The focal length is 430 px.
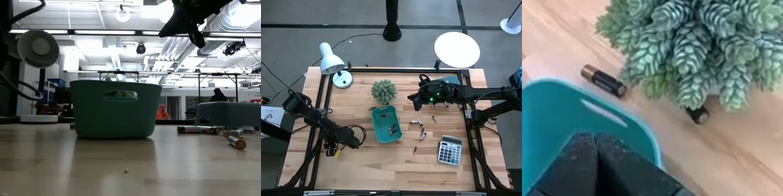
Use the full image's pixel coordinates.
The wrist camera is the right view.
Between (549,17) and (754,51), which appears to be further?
(549,17)

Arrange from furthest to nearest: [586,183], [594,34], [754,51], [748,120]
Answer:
[594,34]
[748,120]
[754,51]
[586,183]

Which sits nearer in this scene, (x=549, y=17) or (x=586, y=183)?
(x=586, y=183)

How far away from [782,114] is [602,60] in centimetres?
17.4

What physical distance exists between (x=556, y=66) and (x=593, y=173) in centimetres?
38.8

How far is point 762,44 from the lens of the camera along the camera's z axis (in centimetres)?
27.3

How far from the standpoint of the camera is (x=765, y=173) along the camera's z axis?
0.337 meters

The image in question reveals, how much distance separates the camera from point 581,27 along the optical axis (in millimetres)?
467

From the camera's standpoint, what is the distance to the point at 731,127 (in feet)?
1.184

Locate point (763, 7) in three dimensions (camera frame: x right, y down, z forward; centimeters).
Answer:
(5.9, -5.0, 25.3)

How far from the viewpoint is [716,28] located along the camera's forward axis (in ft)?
0.870

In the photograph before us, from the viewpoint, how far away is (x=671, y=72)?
28.7cm

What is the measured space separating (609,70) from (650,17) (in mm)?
149

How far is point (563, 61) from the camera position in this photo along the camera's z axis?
453 mm

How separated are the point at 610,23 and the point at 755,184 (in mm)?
156

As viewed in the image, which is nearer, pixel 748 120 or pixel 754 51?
pixel 754 51

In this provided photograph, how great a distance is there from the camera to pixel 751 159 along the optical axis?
345mm

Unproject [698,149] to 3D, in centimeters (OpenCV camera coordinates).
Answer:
(3.4, 4.1, 36.1)

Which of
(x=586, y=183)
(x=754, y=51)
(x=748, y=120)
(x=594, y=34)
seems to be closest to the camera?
(x=586, y=183)

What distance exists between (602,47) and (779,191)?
21.3cm

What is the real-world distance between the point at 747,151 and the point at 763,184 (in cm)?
2.7

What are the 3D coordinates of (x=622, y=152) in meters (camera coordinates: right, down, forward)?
(-0.007, 0.011, 0.092)

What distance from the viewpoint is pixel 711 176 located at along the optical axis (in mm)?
347
